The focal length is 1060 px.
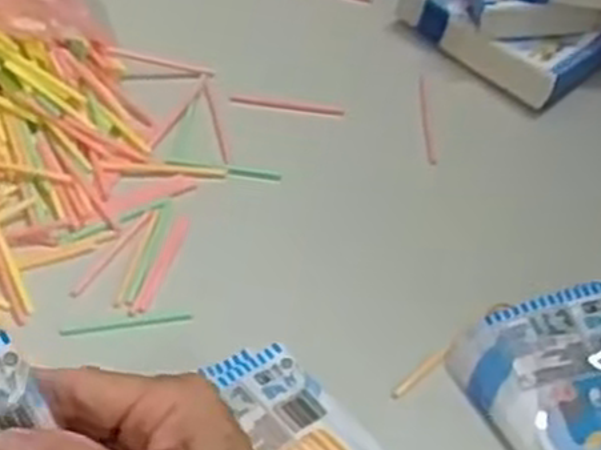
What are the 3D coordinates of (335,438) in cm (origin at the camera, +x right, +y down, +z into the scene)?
(1.4, 8.9, 43.8)

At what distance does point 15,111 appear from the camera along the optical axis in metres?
0.577

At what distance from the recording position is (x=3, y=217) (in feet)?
1.777

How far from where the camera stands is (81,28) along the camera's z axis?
1.939 feet

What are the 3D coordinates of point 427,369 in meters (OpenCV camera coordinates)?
(0.058, 0.067, 0.495)

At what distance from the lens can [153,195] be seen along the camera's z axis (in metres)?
0.556

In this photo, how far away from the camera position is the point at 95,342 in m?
0.500

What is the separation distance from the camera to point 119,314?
0.511m

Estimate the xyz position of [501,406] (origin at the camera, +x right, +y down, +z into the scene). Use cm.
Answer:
(8.8, 8.1, 47.6)

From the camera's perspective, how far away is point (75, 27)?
59.0 centimetres

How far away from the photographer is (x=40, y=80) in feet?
1.895

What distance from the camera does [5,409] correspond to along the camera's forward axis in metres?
0.356
